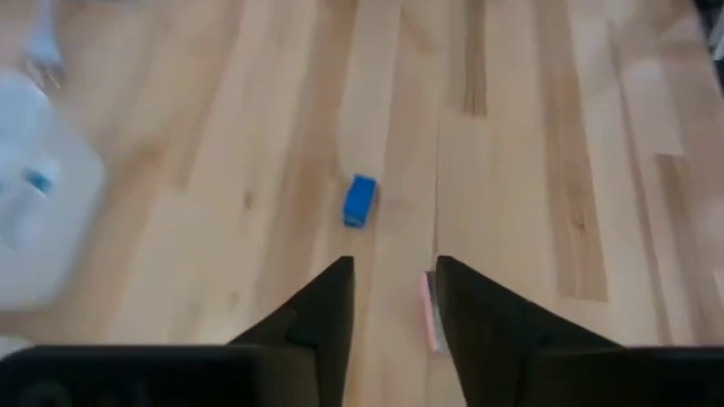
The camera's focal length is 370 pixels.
### remaining gripper advance to the small blue stapler?
16 cm

### To grab the small blue stapler, do I steer left or right?
left

